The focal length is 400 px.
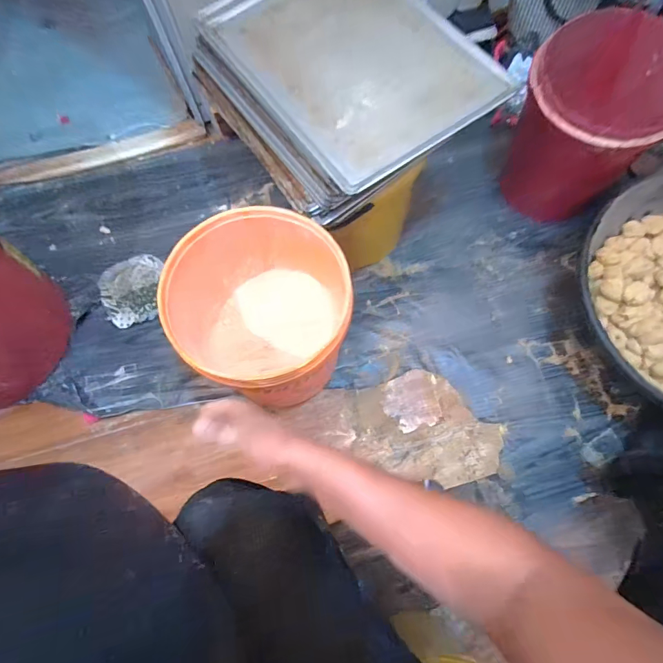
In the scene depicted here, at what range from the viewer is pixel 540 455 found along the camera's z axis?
835mm

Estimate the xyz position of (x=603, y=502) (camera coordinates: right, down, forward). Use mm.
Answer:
(561, 358, 782)

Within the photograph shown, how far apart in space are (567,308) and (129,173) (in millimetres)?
1159

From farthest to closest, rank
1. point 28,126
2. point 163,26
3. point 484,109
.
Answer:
point 28,126
point 163,26
point 484,109

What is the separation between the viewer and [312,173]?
66.5 cm

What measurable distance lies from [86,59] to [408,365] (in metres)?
1.379

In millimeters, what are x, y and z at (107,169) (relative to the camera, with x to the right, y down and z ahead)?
(-596, -422, 1115)

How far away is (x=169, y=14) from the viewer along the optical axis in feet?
2.787

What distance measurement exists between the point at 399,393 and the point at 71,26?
4.928 feet

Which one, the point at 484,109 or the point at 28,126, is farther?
the point at 28,126

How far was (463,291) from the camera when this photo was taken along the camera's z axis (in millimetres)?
970

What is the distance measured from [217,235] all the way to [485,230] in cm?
67.3

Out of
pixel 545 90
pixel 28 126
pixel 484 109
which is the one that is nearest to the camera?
pixel 484 109

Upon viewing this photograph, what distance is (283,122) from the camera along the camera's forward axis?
669 millimetres

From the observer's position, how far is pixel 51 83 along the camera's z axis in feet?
4.192

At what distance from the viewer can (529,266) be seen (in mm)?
957

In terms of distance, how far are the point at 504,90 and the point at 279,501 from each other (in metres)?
0.665

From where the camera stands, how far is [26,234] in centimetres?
106.2

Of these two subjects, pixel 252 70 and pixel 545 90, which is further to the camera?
pixel 545 90

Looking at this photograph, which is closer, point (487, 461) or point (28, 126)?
point (487, 461)

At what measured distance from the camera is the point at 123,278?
38.89 inches

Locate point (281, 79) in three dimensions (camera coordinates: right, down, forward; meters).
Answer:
(-0.081, -0.401, 0.686)

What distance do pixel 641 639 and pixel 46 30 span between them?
186.5cm
